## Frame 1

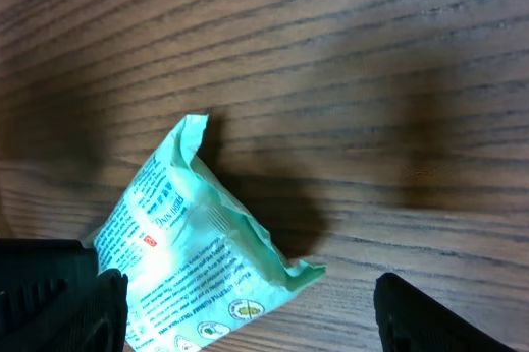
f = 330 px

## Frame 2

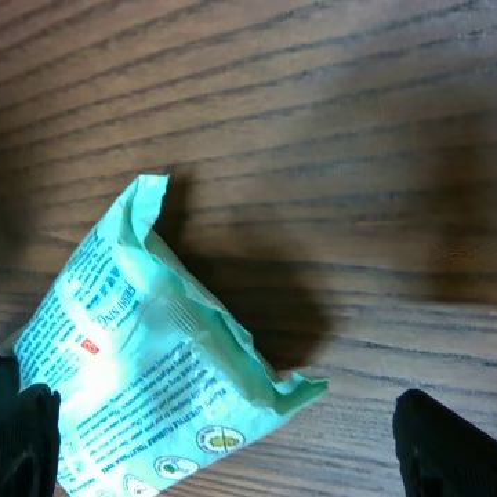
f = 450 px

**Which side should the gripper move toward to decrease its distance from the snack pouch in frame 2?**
Left.

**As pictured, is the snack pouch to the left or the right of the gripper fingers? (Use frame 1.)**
Left.

